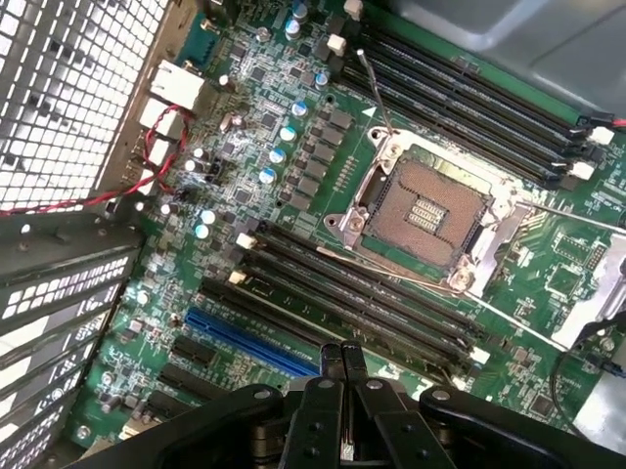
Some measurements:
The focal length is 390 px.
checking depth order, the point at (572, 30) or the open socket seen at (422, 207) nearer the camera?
I'd say the point at (572, 30).
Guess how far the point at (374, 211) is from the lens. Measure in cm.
Somewhere near 22.1 centimeters.
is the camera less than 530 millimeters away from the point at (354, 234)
Yes.
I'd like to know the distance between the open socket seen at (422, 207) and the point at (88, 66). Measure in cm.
The distance is about 17.6 centimeters.
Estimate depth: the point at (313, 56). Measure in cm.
It's 21.7 centimeters away.
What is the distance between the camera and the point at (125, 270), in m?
Depth: 0.225 meters.
